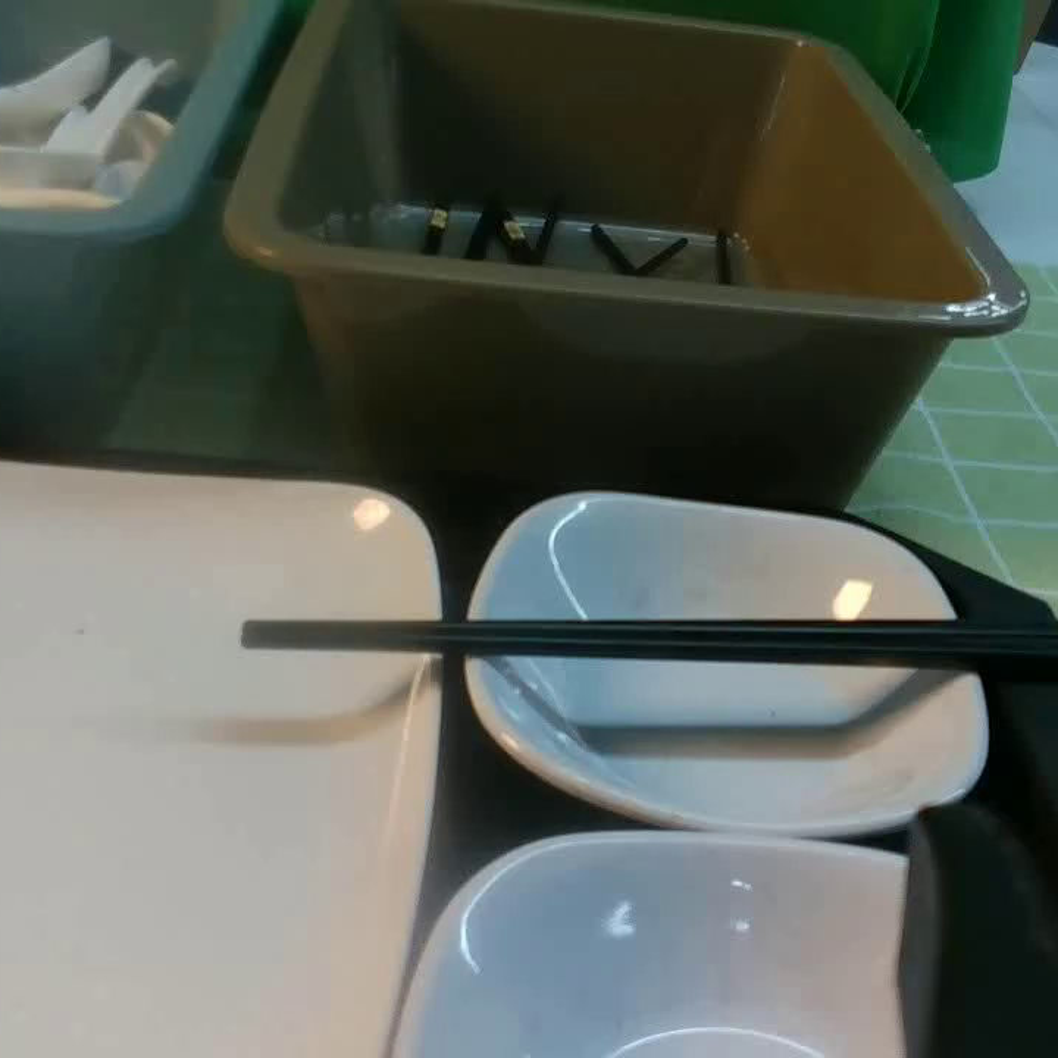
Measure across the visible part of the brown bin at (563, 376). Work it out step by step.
Real span ≈ 22.5 cm
Opposite edges: (226, 216), (1024, 290)
Span in pixels = √((1024 − 226)² + (290 − 216)²) = 801 px
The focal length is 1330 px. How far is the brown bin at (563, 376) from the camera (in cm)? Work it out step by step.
Depth = focal length × real span ÷ span in pixels = 1330 × 22.5 ÷ 801 = 37.4 cm
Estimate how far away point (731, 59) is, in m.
0.58
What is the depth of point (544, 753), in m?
0.29
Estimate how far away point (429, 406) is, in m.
0.39
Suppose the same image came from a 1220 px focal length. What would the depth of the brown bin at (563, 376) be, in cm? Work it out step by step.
Depth = focal length × real span ÷ span in pixels = 1220 × 22.5 ÷ 801 = 34.3 cm
